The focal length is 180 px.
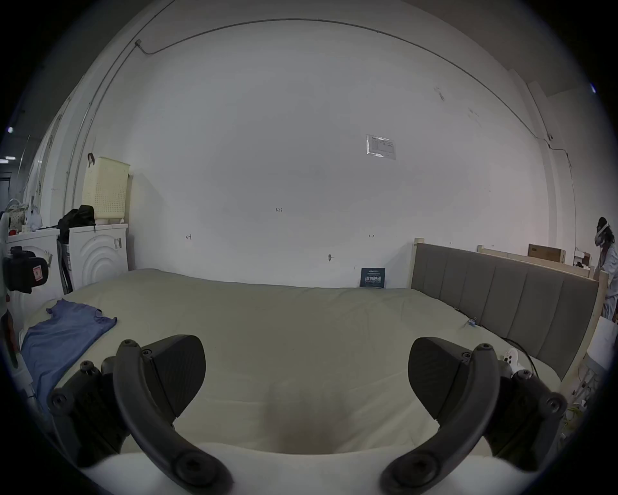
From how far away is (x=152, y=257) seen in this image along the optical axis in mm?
1082

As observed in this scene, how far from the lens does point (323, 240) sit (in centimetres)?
114.3

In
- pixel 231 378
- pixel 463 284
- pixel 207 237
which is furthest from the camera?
pixel 207 237

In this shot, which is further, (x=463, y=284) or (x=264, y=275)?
(x=264, y=275)

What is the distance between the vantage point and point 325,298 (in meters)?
0.911

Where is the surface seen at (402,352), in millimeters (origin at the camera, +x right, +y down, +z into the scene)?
(282, 315, 446)

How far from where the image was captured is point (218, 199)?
1.072 metres

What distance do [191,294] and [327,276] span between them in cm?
81.5

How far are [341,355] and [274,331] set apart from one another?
0.240 meters

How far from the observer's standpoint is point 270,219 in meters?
1.109

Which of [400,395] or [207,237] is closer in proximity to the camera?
[400,395]

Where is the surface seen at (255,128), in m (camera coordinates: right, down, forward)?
(-0.362, -0.804, 1.029)

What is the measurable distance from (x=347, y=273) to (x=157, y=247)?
1.414m

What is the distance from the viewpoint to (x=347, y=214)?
113.5cm

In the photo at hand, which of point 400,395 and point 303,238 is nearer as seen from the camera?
point 400,395

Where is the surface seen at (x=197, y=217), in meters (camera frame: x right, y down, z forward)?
(-0.750, -0.204, 1.076)

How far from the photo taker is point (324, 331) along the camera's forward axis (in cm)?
59.2

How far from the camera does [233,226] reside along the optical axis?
1098 mm

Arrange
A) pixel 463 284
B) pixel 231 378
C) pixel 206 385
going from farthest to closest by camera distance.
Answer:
pixel 463 284 > pixel 231 378 > pixel 206 385

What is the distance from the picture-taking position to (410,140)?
1.095 metres

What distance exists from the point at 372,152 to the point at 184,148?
4.444ft

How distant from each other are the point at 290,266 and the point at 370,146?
983 mm

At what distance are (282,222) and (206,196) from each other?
553 millimetres
